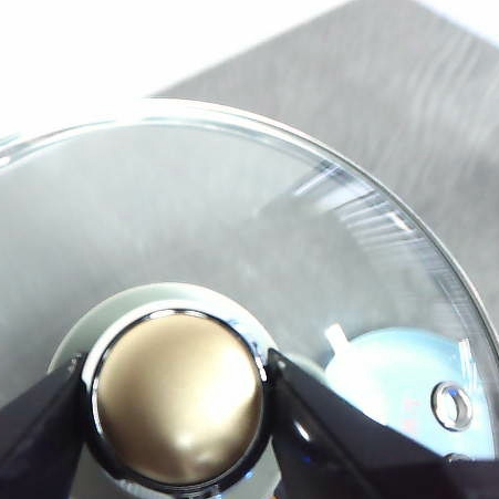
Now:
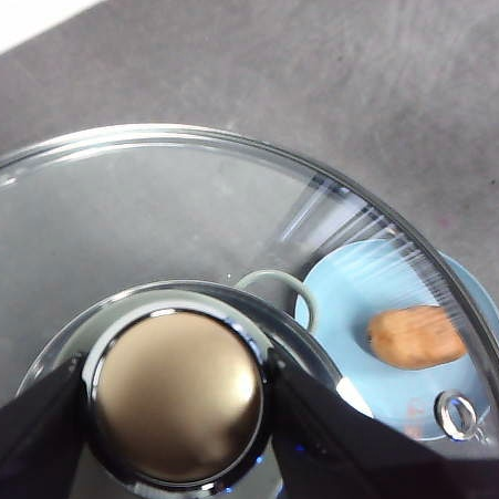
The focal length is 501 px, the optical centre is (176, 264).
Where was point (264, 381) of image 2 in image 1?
on the gripper
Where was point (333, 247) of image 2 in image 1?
[357, 335]
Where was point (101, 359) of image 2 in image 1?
moved
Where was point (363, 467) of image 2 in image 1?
on the gripper
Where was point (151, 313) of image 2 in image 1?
moved
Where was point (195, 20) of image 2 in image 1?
hidden
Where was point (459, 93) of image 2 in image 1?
[481, 192]
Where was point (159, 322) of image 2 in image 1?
moved
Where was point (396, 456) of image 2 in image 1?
on the gripper
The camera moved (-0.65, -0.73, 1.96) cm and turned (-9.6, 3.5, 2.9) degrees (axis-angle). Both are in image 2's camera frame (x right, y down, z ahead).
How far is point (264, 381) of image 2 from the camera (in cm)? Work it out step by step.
In image 1: it moves with the camera, so can't triangulate
Depth by eye: about 11.4 cm
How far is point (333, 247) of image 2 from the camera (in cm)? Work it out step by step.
In image 1: (357, 335)
Lens distortion: small
With the camera's turn undone = (357, 335) rotated by (9.6, -3.5, -2.9) degrees = (323, 242)
Parallax in x = 323 - 333 = -10 px
Pixels from centre = 323 - 176 = 147 px
Depth = (focal length * move right - pixels from centre * move ahead) / parallax = (501 * (-0.65) - 147 * 1.96) / (-10) = (-325.65 - 288.12) / (-10) = -613.77 / (-10) = 61.4 cm
